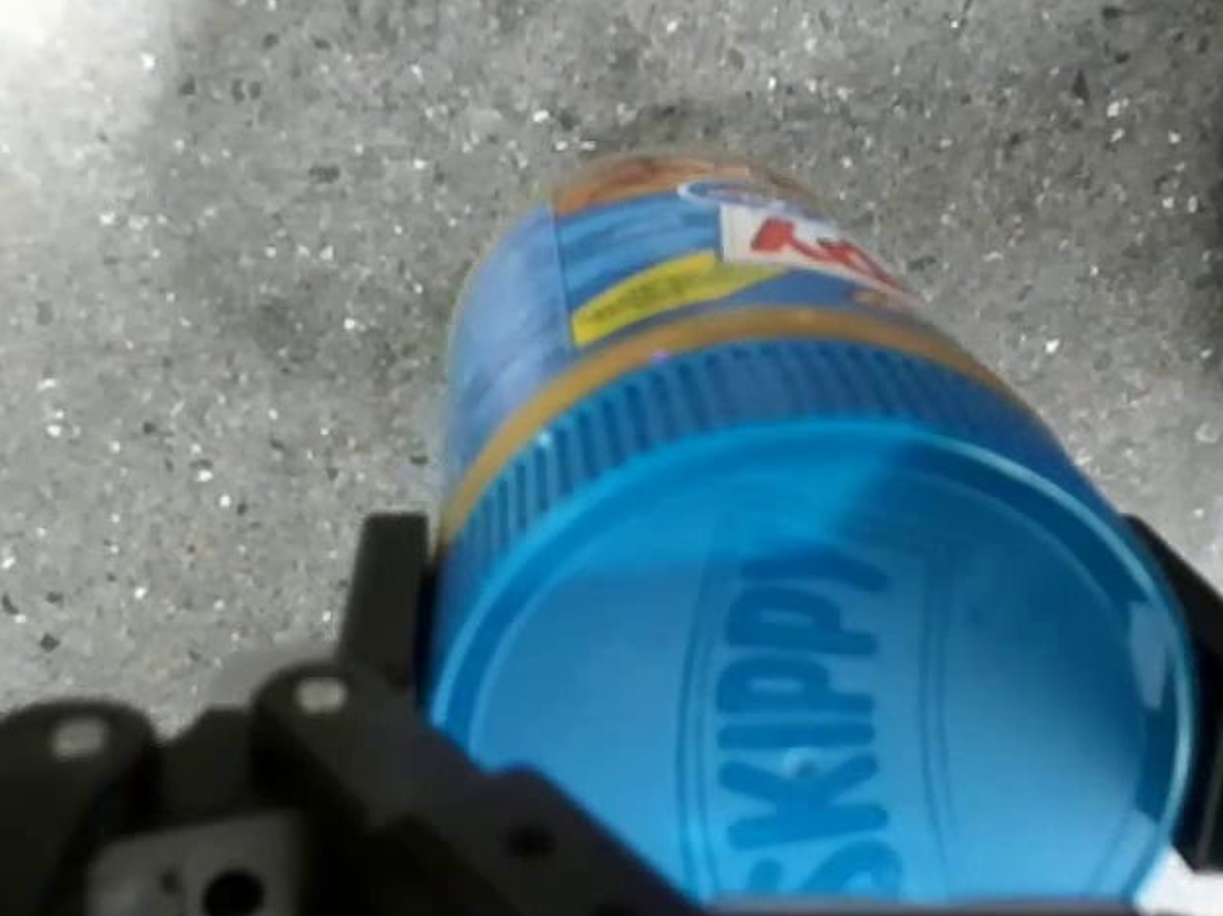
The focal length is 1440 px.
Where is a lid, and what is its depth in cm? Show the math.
Pixel: (816, 646)
Endpoints: (441, 659), (1188, 659)
Apparent span = 1188 - 441 = 747 px
Actual span ≈ 6.9 cm
Depth = focal length · actual span / apparent span = 1440 · 6.9 / 747 = 13.3 cm
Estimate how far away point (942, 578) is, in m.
0.14
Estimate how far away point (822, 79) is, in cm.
26.1
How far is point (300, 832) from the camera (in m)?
0.12
